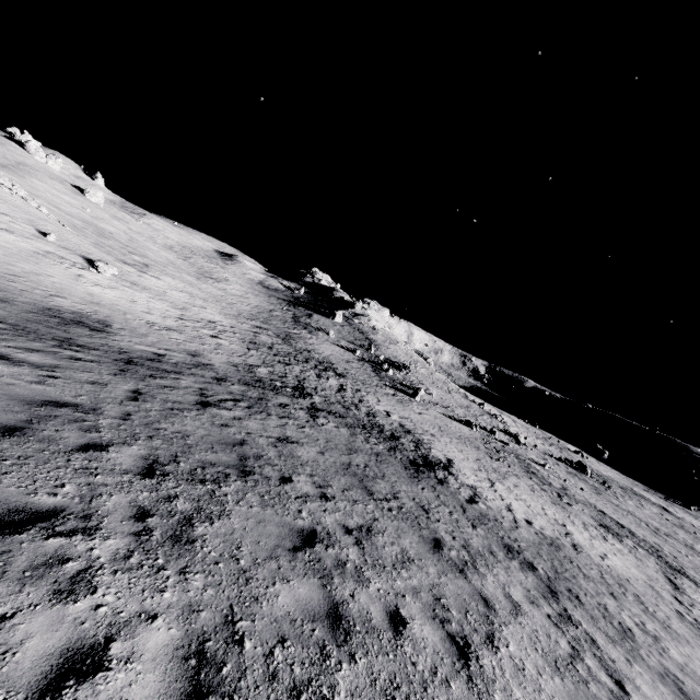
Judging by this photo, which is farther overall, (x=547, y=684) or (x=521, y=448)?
(x=521, y=448)

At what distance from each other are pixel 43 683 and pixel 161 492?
3.30 meters

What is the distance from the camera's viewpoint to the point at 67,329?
13.6 metres

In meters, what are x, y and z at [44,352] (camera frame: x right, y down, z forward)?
(-8.75, 0.08, 10.02)

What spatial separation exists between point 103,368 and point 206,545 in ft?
28.2

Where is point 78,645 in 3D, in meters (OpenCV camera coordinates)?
(-2.33, 2.54, 3.00)

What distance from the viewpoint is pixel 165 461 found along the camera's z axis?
6949 millimetres

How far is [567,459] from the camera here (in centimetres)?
5950

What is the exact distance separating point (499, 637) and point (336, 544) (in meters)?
3.24

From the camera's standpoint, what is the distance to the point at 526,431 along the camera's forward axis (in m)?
70.9

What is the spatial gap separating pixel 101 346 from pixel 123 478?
10138mm

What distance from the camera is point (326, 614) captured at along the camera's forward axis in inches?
188

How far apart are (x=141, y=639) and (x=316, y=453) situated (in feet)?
28.7

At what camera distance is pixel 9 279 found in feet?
52.6

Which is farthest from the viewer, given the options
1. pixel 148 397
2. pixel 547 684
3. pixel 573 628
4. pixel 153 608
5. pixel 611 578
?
pixel 611 578

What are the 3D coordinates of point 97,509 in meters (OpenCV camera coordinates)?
(-3.41, 2.15, 4.73)

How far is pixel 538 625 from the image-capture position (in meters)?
7.39

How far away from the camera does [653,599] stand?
13750 mm

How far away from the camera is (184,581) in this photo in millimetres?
4242

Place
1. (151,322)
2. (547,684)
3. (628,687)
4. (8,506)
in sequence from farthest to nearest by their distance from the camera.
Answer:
(151,322) > (628,687) > (547,684) > (8,506)

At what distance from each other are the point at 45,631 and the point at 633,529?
38.3 m

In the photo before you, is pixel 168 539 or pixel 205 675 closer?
pixel 205 675

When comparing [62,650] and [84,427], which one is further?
[84,427]
